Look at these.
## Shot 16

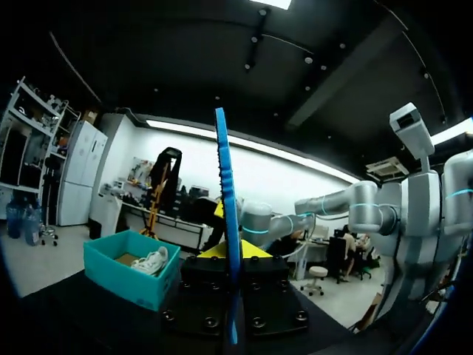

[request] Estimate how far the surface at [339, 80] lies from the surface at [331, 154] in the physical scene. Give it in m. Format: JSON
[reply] {"result_m": 2.45}
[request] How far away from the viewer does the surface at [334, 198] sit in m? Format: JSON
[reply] {"result_m": 0.56}
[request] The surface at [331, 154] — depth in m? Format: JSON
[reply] {"result_m": 3.47}
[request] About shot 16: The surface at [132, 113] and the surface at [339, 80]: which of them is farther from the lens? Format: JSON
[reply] {"result": "surface at [132, 113]"}
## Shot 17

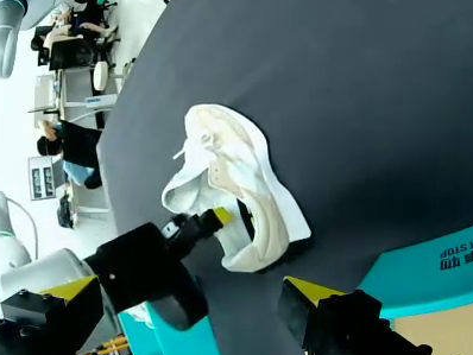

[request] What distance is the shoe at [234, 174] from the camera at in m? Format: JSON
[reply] {"result_m": 0.32}
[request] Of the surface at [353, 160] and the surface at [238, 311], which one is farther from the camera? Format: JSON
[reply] {"result": "surface at [238, 311]"}
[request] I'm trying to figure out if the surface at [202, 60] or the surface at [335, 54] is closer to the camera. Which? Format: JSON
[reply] {"result": "surface at [335, 54]"}
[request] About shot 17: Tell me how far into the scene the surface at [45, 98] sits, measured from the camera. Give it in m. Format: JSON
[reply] {"result_m": 2.91}
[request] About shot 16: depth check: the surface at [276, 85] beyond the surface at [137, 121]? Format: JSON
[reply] {"result": false}
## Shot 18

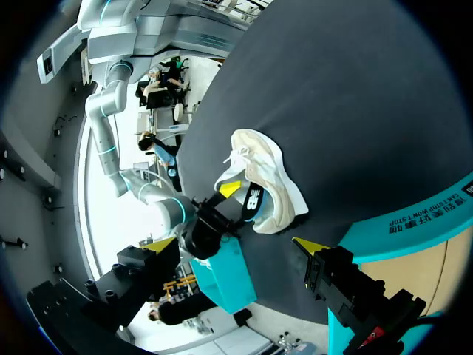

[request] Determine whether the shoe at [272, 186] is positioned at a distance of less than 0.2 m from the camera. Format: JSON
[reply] {"result": false}
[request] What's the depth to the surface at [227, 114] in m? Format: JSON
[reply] {"result_m": 0.53}
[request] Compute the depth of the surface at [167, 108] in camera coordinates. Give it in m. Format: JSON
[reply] {"result_m": 3.70}
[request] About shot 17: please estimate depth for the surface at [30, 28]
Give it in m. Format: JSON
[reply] {"result_m": 0.52}
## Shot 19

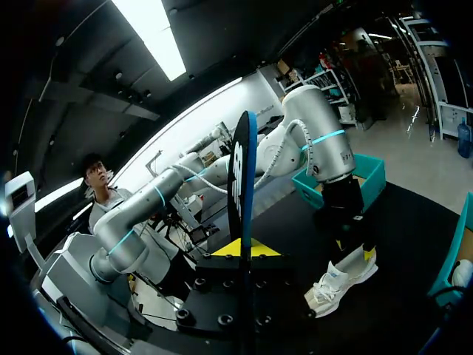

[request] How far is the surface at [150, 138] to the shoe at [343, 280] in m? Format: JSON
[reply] {"result_m": 5.30}
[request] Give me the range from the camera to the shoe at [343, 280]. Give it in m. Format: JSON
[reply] {"result_m": 0.26}
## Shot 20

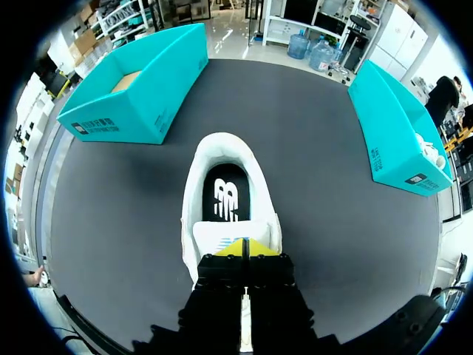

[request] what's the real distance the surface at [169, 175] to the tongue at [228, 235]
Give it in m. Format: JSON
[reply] {"result_m": 0.17}
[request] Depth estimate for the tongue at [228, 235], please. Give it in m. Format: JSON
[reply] {"result_m": 0.13}
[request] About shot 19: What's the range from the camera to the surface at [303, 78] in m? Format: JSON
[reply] {"result_m": 3.15}
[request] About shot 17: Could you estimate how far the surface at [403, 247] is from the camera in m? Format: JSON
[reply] {"result_m": 0.24}
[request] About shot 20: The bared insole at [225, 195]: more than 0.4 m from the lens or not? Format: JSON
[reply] {"result": false}
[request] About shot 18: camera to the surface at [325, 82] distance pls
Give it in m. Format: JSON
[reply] {"result_m": 0.23}
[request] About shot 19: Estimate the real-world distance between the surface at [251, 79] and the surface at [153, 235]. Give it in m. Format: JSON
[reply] {"result_m": 5.01}
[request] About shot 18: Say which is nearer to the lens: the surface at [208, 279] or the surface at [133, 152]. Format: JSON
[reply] {"result": "surface at [208, 279]"}
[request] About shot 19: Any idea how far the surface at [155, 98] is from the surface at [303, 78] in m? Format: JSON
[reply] {"result_m": 4.07}
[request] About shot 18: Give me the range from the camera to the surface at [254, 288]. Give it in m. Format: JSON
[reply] {"result_m": 0.52}
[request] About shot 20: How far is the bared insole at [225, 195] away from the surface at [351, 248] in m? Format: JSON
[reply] {"result_m": 0.23}
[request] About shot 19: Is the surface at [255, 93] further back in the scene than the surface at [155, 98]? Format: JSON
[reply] {"result": true}
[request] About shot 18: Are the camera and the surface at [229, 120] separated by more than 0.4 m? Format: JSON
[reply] {"result": true}
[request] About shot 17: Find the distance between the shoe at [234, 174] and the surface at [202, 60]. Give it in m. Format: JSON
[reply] {"result_m": 0.27}
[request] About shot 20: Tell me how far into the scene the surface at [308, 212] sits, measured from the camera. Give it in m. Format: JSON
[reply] {"result_m": 0.23}
